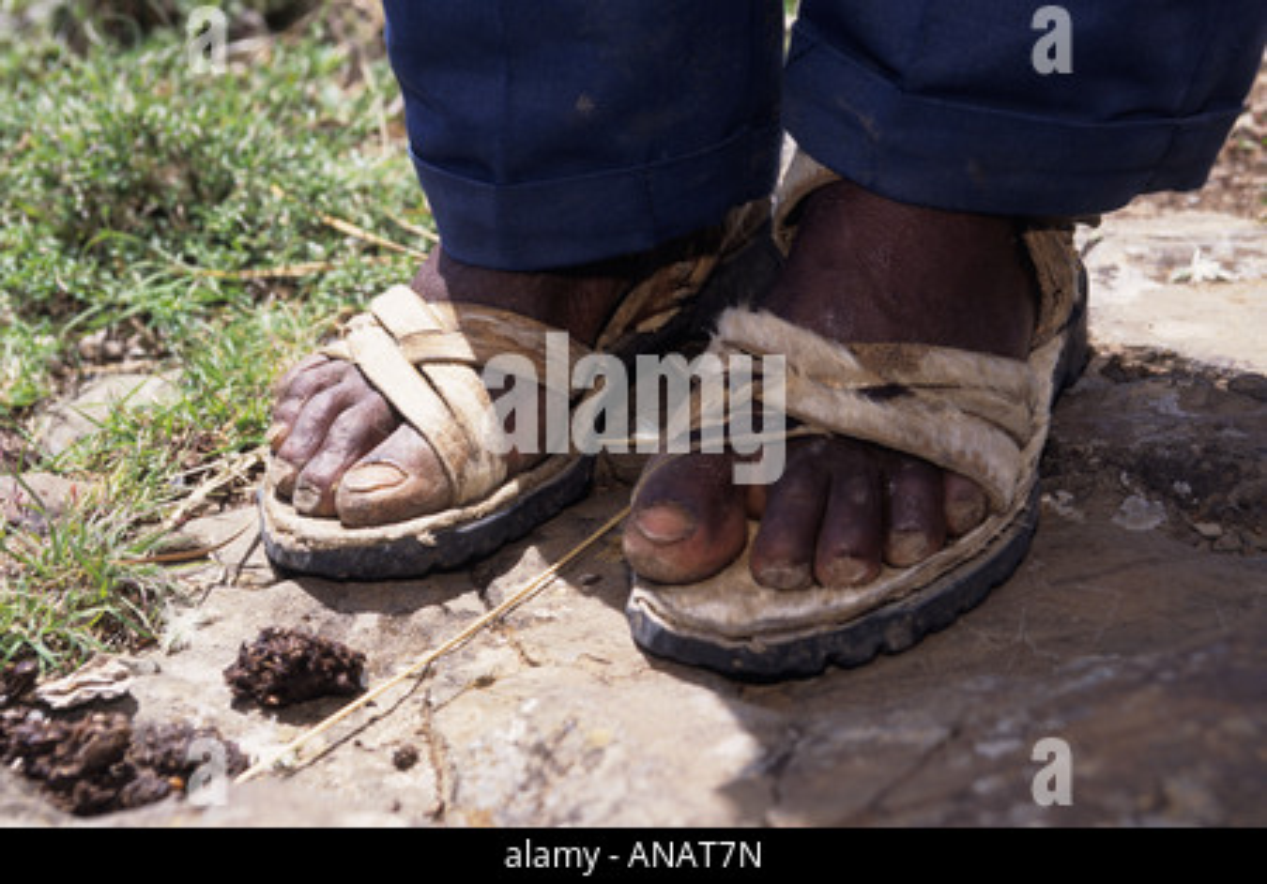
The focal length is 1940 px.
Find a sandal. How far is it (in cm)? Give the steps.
Location: (905, 420)
Edges: (725, 674), (1068, 223)
Apparent size = √((1068 − 725)² + (674 − 223)²) = 567 px
True size ≈ 16.5 cm
Distance = focal length × true size / apparent size = 1940 × 16.5 / 567 = 56.5 cm
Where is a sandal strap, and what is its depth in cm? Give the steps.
Location: (905, 398)
Edges: (716, 336), (1031, 440)
Apparent size = √((1031 − 716)² + (440 − 336)²) = 332 px
True size ≈ 9.7 cm
Distance = focal length × true size / apparent size = 1940 × 9.7 / 332 = 56.7 cm
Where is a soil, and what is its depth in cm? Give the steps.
Location: (294, 668)
Edges: (226, 671), (364, 665)
Apparent size = √((364 − 226)² + (671 − 665)²) = 138 px
True size ≈ 4.0 cm
Distance = focal length × true size / apparent size = 1940 × 4.0 / 138 = 56.2 cm
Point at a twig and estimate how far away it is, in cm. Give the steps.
Location: (435, 654)
Edges: (237, 784), (629, 508)
Apparent size = √((629 − 237)² + (784 − 508)²) = 479 px
True size ≈ 15.0 cm
Distance = focal length × true size / apparent size = 1940 × 15.0 / 479 = 60.8 cm
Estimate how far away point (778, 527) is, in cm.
55.5
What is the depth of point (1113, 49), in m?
0.525
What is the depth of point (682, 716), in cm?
52.1
